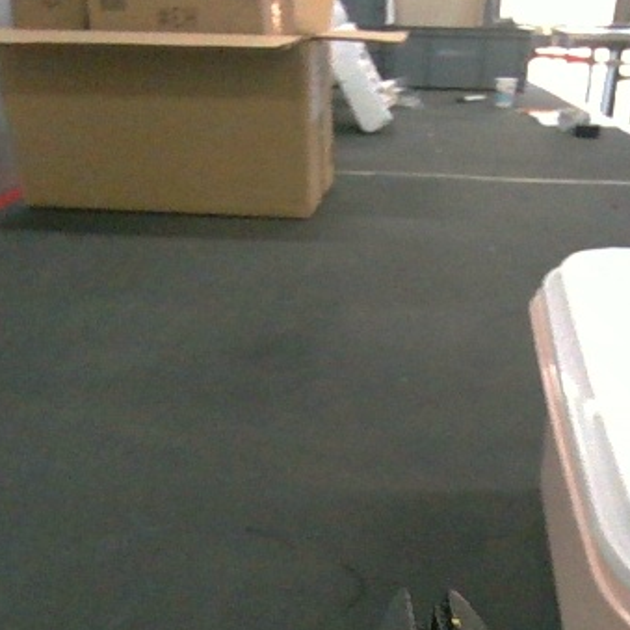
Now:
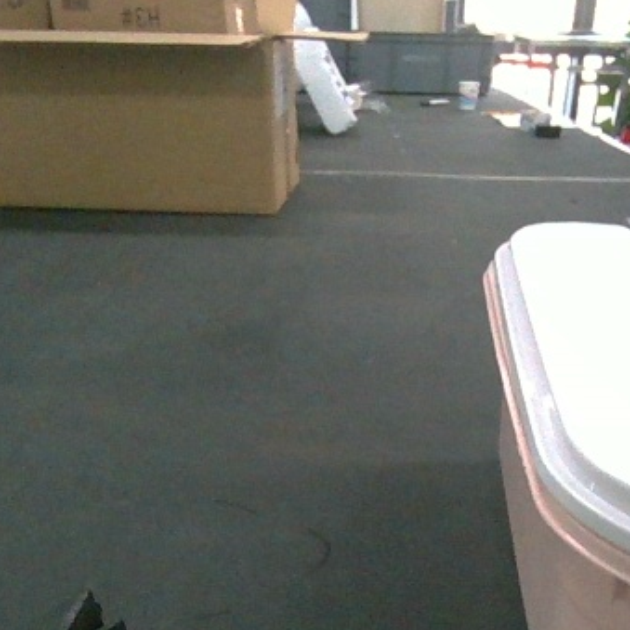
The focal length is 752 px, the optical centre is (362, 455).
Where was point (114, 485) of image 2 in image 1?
[143, 509]
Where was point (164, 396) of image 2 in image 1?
[195, 413]
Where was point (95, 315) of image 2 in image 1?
[126, 323]
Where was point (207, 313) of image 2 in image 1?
[239, 323]
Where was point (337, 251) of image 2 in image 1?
[371, 258]
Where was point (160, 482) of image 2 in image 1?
[190, 507]
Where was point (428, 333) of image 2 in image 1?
[464, 348]
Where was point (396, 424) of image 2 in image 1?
[432, 448]
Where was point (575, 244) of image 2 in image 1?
[628, 272]
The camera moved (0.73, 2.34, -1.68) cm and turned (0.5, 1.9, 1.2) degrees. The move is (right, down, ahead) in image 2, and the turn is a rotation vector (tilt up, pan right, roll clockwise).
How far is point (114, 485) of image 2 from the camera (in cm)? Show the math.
In image 1: (143, 509)
Lens distortion: small
Corrected for the turn = (143, 509) rotated by (-0.5, -1.9, -1.2) degrees = (117, 521)
Parallax in y = 521 - 485 = 36 px
Pixels from centre = 521 - 455 = 66 px
Depth = (focal length * move down - pixels from centre * move ahead) / parallax = (752 * 2.34 - 66 * (-1.68)) / 36 = (1759.68 - (-110.88)) / 36 = 1870.56 / 36 = 52.0 cm
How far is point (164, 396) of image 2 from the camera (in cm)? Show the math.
In image 1: (195, 413)
Lens distortion: small
Corrected for the turn = (195, 413) rotated by (-0.5, -1.9, -1.2) degrees = (168, 423)
Parallax in y = 423 - 396 = 27 px
Pixels from centre = 423 - 455 = -32 px
Depth = (focal length * move down - pixels from centre * move ahead) / parallax = (752 * 2.34 - (-32) * (-1.68)) / 27 = (1759.68 - 53.76) / 27 = 1705.92 / 27 = 63.2 cm
